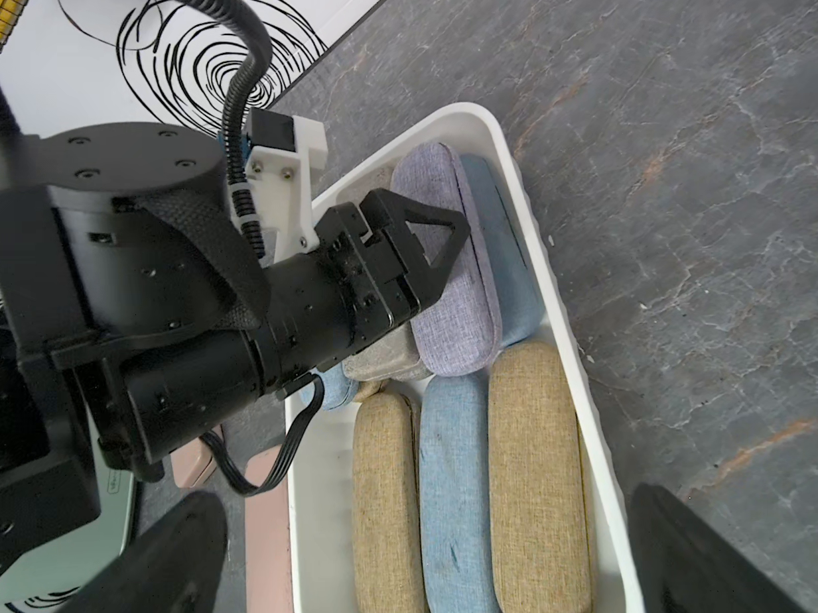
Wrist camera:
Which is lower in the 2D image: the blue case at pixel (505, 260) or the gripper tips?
the gripper tips
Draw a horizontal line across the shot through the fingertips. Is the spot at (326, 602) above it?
no
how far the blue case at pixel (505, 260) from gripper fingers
24cm
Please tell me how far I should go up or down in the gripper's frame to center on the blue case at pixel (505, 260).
down by 6cm
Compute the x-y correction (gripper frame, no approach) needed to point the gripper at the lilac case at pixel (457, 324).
right by 2cm, down by 8cm
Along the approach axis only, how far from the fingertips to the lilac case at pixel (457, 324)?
19cm
